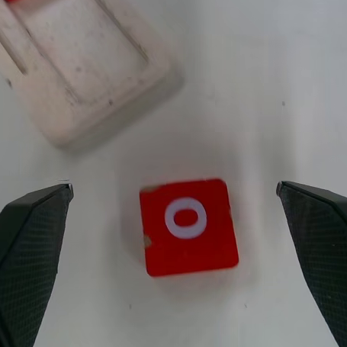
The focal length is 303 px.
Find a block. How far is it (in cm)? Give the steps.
Location: (189, 227)
Opposite edges: (183, 182), (193, 272)
Size in the image = sqrt((193 - 183)**2 + (272 - 182)**2) = 91 px
True size ~ 3.2 cm
Depth = focal length * true size / size in the image = 303 * 3.2 / 91 = 10.7 cm
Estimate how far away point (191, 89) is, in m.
0.146
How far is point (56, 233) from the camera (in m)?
0.090
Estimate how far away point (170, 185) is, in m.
0.113
